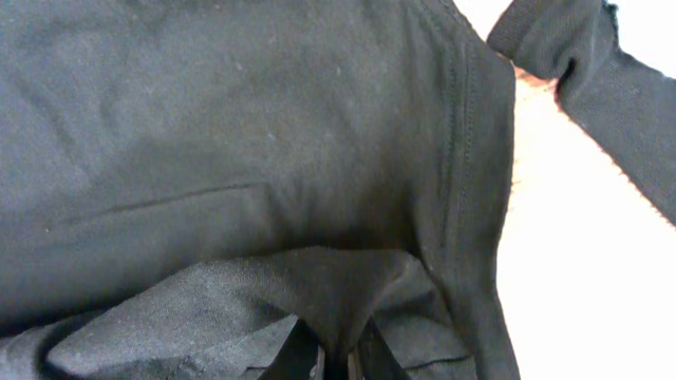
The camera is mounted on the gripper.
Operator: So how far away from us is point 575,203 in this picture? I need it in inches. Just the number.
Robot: 5.9
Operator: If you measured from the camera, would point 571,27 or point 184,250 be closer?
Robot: point 571,27
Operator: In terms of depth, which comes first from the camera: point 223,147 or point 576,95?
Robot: point 576,95
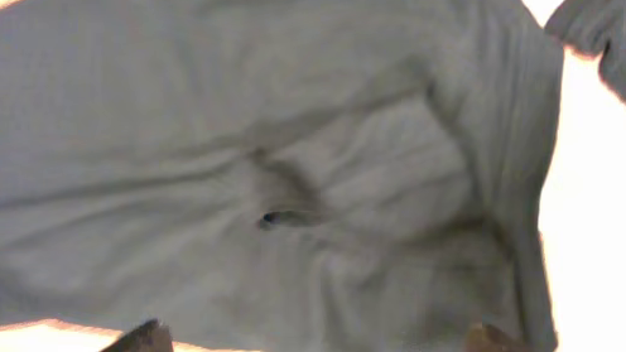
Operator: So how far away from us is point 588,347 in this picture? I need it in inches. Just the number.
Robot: 9.3
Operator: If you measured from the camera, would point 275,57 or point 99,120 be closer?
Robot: point 275,57
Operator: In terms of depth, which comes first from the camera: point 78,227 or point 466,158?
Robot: point 466,158
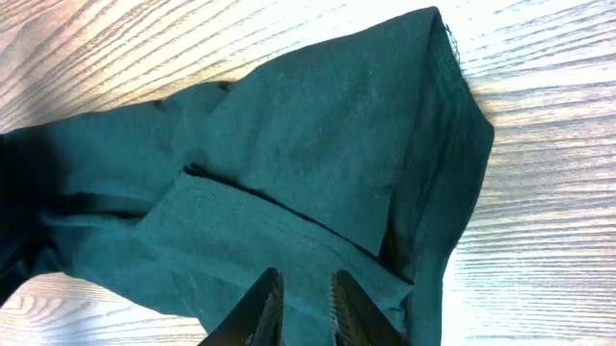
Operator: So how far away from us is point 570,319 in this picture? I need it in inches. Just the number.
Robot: 7.2
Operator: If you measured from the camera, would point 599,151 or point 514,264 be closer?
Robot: point 599,151
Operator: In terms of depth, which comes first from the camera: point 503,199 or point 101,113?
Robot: point 503,199
